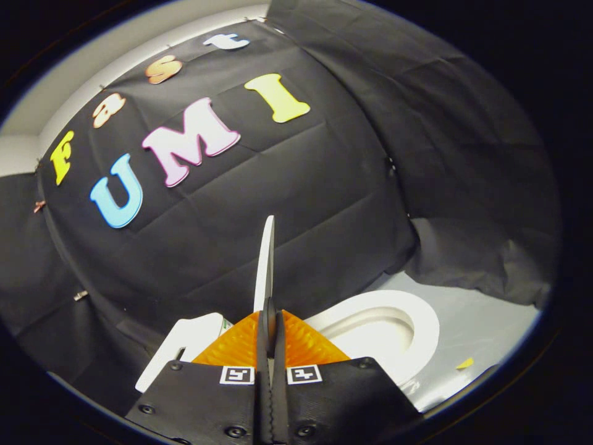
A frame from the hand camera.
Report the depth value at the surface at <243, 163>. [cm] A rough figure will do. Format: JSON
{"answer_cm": 68}
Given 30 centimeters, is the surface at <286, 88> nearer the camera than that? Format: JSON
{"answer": false}
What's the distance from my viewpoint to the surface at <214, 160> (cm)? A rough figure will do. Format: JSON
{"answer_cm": 66}
